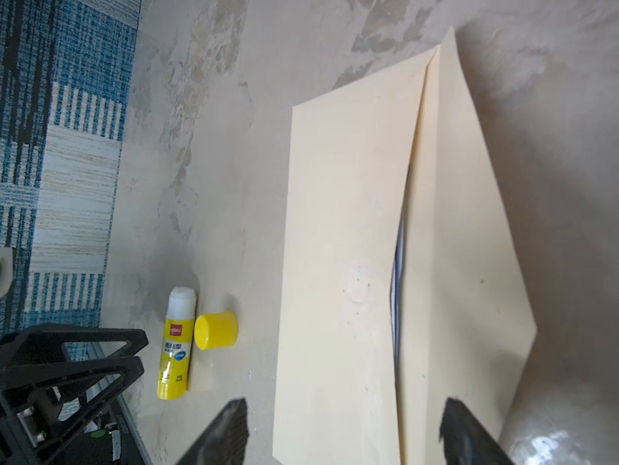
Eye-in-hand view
In a Ken Burns effect going from the small yellow cap located at 216,327 to the envelope, does the view drift left or right? right
Would sliding the envelope a little rightward in the image bring it nearer to the small yellow cap located at 216,327? no
If the only one of the envelope and the small yellow cap located at 216,327 left unmoved is the one nearest the lens, is the envelope left unmoved? yes
Applying a synthetic depth-of-field filter focused right near the lens, which would lose more detail, the small yellow cap located at 216,327 or the envelope? the small yellow cap
